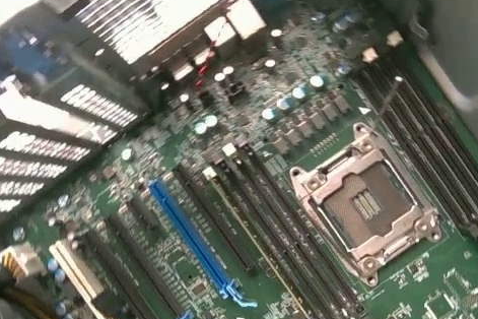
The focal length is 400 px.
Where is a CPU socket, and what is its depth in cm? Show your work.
Position in the image: (361, 196)
Edge pixels: (333, 157), (400, 252)
Size in the image = sqrt((400 - 333)^2 + (252 - 157)^2) = 116 px
True size ≈ 8.3 cm
Distance from the camera = focal length * true size / size in the image = 400 * 8.3 / 116 = 28.6 cm
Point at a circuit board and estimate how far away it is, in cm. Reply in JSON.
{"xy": [240, 191], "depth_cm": 28.8}
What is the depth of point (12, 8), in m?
0.142
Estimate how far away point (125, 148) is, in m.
0.294
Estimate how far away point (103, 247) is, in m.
0.291
